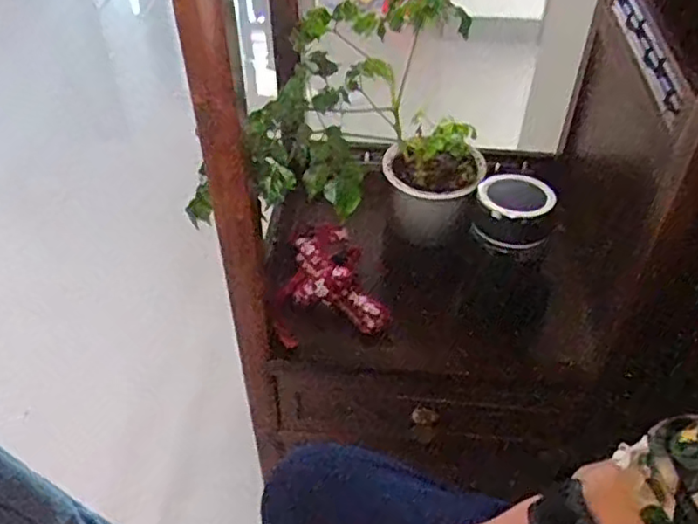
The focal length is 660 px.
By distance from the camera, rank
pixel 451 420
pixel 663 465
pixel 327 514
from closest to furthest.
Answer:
pixel 663 465 → pixel 327 514 → pixel 451 420

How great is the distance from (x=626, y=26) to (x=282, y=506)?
0.551m

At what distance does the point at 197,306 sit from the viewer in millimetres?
1225

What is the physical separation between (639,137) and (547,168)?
25.2 cm

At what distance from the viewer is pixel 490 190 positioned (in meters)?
0.649

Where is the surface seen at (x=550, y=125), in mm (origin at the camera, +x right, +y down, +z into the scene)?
(402, -272, 1309)

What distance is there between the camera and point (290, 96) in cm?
61.1

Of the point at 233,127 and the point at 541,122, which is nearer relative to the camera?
the point at 233,127

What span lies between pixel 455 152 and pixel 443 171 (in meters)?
0.041

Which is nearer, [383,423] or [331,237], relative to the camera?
[383,423]

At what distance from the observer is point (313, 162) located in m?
0.592

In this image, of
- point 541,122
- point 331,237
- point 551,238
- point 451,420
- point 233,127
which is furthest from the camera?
point 541,122

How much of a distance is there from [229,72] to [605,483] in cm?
35.0

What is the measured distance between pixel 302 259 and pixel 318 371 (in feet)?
0.441

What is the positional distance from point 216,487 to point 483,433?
25.62 inches

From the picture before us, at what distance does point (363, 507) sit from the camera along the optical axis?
1.754ft

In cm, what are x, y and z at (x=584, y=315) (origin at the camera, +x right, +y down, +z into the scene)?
(24.4, 5.6, 68.3)

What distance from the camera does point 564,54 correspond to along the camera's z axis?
3.710ft

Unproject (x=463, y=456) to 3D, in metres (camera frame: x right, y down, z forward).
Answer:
(0.127, 0.214, 0.726)

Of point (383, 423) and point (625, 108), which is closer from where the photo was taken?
point (625, 108)

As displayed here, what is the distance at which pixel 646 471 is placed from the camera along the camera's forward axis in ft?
1.155

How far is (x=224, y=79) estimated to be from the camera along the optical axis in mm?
455

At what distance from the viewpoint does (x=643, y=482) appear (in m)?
0.349
